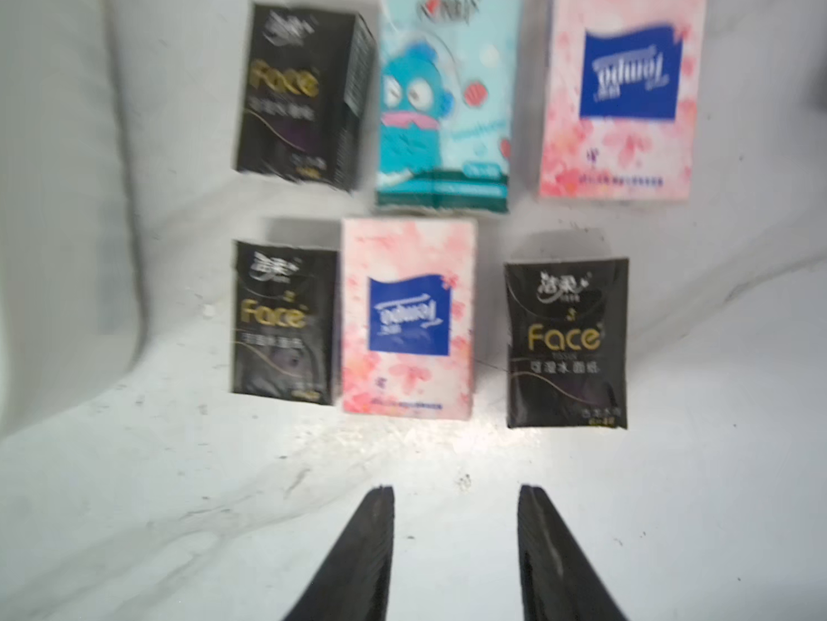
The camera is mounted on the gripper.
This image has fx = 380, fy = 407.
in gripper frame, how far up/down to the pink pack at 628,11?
Up by 111 mm.
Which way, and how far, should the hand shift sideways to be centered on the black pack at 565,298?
Right by 39 mm.
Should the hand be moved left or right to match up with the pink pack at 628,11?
Right.
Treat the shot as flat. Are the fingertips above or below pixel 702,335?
Below.
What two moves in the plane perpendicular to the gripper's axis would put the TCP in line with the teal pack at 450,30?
Left by 4 mm / up by 106 mm.
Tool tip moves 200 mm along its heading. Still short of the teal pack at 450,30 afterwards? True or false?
False.
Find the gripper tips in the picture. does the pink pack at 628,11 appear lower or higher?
Higher.
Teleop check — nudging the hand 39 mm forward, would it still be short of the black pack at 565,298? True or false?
True.
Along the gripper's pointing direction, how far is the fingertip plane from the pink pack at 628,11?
91 mm.
